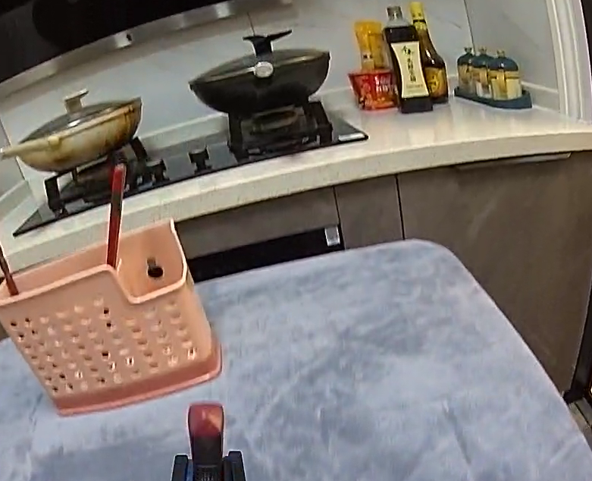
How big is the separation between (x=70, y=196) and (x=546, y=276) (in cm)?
110.0

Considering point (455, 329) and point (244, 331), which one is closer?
point (455, 329)

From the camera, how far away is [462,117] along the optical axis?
1.013 m

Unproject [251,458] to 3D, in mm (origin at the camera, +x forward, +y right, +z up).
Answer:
(326, -31, -163)

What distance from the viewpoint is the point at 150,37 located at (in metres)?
1.160

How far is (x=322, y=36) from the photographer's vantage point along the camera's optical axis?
4.184ft

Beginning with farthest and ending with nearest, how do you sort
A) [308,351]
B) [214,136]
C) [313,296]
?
[214,136], [313,296], [308,351]

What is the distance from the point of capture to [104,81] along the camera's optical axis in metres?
1.229

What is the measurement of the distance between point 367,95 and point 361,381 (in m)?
0.958

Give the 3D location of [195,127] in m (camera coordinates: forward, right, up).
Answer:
(1.303, -0.271, 0.332)

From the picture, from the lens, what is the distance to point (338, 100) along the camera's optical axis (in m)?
1.334

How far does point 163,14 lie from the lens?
111.9 centimetres

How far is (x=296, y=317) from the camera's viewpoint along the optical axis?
1.618 feet

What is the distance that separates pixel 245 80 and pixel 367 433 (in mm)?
763

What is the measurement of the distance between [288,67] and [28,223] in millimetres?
646

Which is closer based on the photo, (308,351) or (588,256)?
(308,351)

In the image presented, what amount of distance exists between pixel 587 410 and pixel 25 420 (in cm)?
141.7

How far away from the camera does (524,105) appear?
1.058m

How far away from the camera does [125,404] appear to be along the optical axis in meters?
0.412

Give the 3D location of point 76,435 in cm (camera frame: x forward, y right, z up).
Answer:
(38.4, -20.7, -18.1)

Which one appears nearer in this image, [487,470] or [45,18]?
[487,470]

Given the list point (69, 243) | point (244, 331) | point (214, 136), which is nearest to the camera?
point (244, 331)

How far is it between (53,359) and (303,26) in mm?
1165
